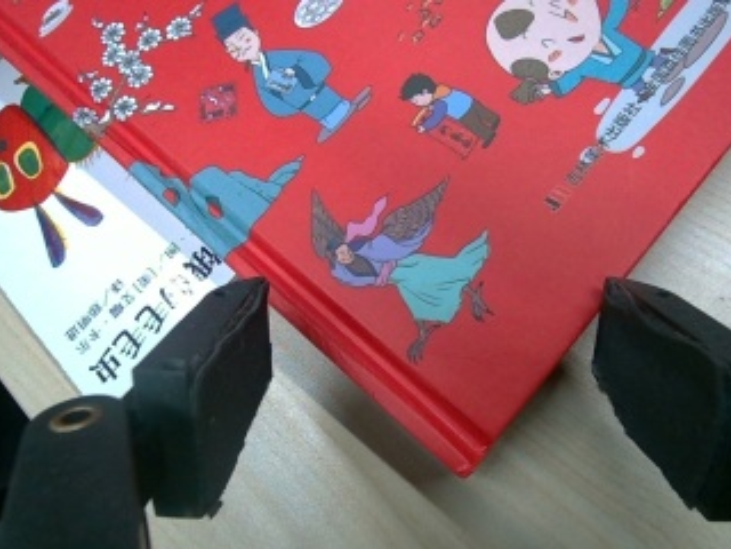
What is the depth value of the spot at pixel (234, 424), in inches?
2.9 inches

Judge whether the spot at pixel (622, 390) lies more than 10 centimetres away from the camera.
no

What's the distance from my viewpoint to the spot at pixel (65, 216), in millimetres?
145 millimetres

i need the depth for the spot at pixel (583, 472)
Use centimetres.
10.2 centimetres

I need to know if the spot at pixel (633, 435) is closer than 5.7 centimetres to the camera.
no

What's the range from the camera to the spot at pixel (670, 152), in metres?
0.088 metres

